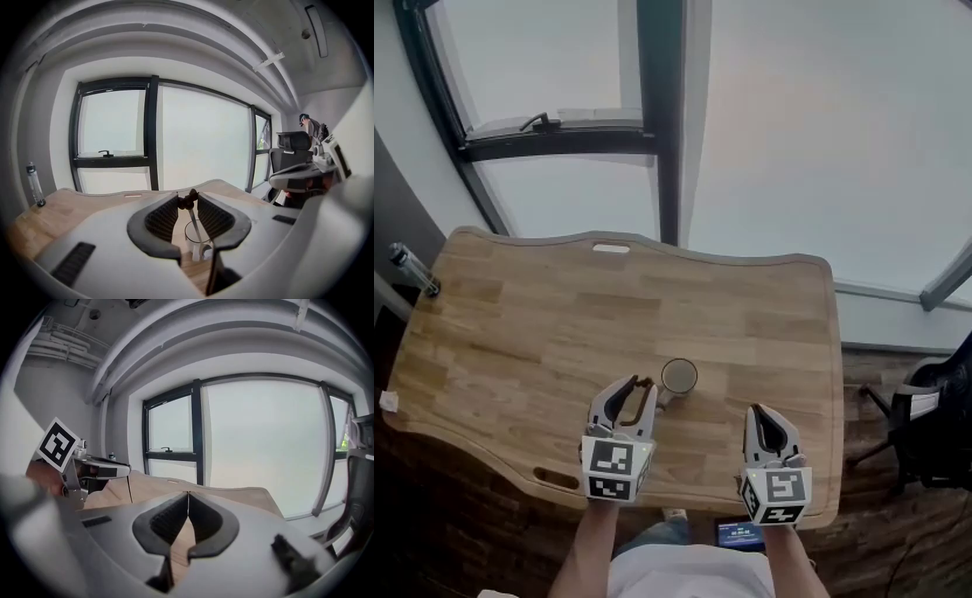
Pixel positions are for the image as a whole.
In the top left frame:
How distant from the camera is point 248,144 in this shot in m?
1.452

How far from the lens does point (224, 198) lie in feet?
0.239

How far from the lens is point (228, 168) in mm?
1294

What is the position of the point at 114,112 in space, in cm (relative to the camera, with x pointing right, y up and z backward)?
(-75.0, 38.3, -71.9)

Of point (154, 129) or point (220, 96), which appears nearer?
point (154, 129)

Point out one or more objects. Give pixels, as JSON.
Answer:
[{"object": "spoon", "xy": [193, 222]}]

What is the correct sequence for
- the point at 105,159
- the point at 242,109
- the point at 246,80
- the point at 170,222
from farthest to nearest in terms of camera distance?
the point at 242,109 → the point at 246,80 → the point at 105,159 → the point at 170,222

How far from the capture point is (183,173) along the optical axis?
1033 mm

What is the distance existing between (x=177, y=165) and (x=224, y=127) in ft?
2.762

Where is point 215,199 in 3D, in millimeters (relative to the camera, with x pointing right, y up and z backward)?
(26, -47, -73)

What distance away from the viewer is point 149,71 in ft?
2.232

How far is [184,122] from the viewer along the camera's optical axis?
3.288 ft

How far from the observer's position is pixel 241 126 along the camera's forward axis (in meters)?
1.348

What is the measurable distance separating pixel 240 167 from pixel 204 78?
1.474 m

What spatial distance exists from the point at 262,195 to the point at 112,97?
2760 millimetres

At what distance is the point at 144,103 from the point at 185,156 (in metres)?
0.719

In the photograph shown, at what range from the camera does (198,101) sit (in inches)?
41.21

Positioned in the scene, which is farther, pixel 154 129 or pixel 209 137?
pixel 209 137
